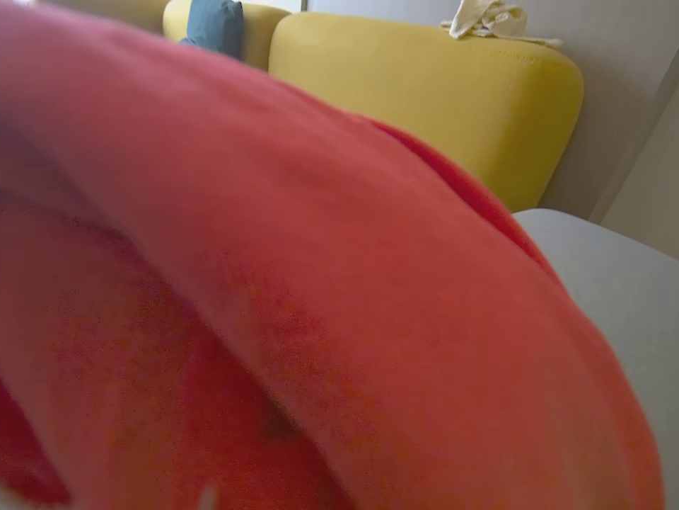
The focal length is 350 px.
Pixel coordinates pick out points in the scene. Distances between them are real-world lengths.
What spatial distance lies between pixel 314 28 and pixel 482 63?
0.578 m

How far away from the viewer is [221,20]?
1.170 m

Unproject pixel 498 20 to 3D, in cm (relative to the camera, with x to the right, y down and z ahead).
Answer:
(34.5, -50.9, 72.1)

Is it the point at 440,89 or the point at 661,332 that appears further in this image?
the point at 440,89

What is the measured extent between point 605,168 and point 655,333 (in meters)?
0.541

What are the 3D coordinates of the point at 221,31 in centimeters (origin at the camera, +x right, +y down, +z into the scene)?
(-39.9, -75.4, 118.7)

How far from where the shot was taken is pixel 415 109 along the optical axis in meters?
0.801

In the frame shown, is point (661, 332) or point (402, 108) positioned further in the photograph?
point (402, 108)

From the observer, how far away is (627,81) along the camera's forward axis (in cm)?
67.9

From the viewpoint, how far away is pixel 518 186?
70.5 cm

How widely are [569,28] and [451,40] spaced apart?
271 millimetres

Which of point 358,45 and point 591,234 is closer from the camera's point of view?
point 591,234

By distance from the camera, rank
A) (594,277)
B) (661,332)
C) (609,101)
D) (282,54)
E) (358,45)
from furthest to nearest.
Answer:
(282,54) → (358,45) → (609,101) → (594,277) → (661,332)

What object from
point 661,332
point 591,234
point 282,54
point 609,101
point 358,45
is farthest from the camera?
point 282,54

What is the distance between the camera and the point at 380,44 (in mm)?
864

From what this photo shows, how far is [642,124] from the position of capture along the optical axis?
68.3 cm

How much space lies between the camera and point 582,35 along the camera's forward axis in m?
0.713

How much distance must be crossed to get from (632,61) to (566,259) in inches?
20.50

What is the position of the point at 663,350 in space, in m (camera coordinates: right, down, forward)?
(0.345, 0.102, 0.341)

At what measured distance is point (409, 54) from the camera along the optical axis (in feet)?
2.629

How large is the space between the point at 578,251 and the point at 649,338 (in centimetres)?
19.2

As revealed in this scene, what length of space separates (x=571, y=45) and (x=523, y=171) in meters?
0.331

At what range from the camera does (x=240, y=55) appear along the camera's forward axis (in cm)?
121.8
